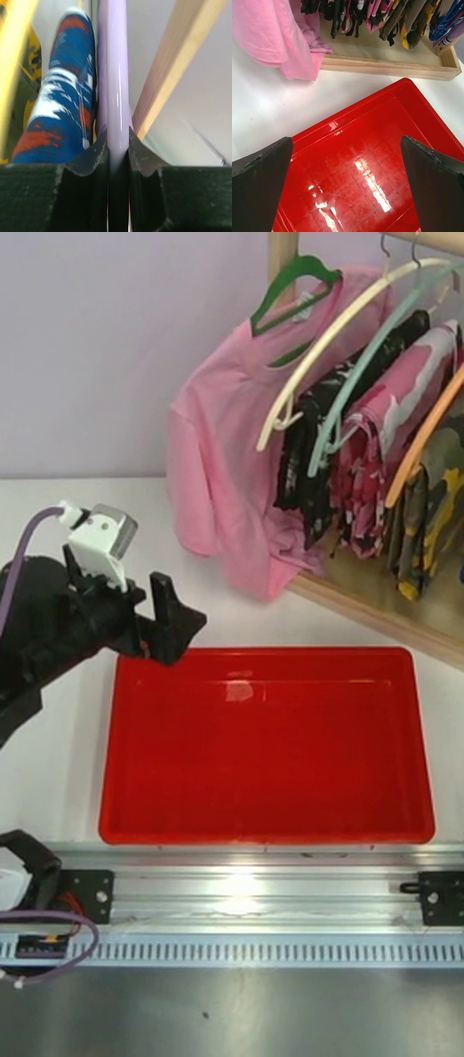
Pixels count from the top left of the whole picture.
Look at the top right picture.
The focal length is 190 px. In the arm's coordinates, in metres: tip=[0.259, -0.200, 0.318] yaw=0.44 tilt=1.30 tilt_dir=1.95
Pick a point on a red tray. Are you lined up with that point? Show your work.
Red tray: pixel (395, 121)
Going straight down, the gripper lands at: (315, 177)
Gap right in the picture ≈ 0.212 m
Gap up in the picture ≈ 0.157 m
Picture right, in the arm's axes = (cos(yaw), sin(yaw)) = (cos(0.44), sin(0.44)) = (0.905, 0.426)
Picture up, in the arm's axes = (-sin(yaw), cos(yaw)) = (-0.426, 0.905)
Move = gap right * picture right + gap up * picture up = 0.212 * (0.905, 0.426) + 0.157 * (-0.426, 0.905) = (0.125, 0.232) m
Goal = tip + move = (0.259, -0.200) + (0.125, 0.232) = (0.384, 0.032) m
Distance to move = sqrt(0.125^2 + 0.232^2) = 0.264 m
Lined up (within 0.02 m)? 0.264 >= 0.02, so no
